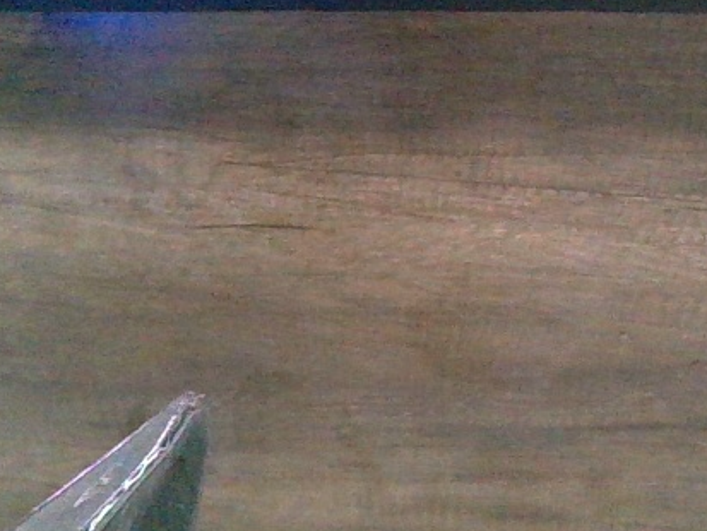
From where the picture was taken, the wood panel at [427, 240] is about 37.8 centimetres away.
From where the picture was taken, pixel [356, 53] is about 33.5 centimetres away.
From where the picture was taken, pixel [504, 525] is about 48.4 centimetres away.
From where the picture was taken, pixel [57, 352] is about 44.4 centimetres away.
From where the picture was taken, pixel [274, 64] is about 34.4 centimetres away.
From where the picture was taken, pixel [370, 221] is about 37.7 centimetres away.
